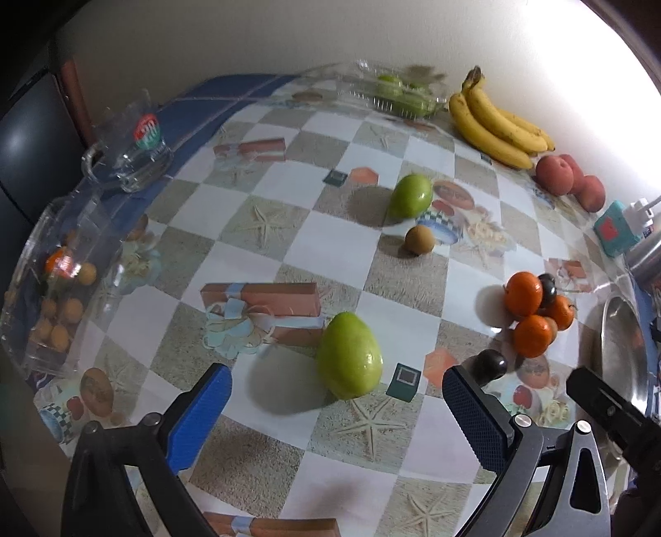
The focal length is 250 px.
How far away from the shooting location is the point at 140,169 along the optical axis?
214mm

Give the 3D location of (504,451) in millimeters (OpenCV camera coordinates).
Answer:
(53, 50, 54)

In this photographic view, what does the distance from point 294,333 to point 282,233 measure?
0.09 meters

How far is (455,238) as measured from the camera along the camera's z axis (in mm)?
222

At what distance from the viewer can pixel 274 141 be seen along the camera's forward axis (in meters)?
0.26

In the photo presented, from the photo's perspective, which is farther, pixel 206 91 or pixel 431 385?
pixel 206 91

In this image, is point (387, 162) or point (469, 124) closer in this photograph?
point (387, 162)

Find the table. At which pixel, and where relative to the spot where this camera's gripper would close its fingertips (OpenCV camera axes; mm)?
(289,248), offset (-37, -69, 73)

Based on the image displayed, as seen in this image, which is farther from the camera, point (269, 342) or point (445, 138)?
point (445, 138)

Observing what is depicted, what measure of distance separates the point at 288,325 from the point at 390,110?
0.37 m

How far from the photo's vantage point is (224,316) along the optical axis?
17.4 centimetres

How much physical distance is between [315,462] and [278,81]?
0.59m

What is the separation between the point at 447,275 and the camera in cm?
20.4

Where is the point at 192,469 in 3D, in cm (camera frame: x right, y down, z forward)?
(-10.0, 12.6, 12.4)

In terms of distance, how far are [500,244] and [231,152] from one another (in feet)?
1.06

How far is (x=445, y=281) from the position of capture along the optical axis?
0.20 meters

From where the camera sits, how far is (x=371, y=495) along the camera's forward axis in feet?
0.42

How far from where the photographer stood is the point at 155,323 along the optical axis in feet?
0.55
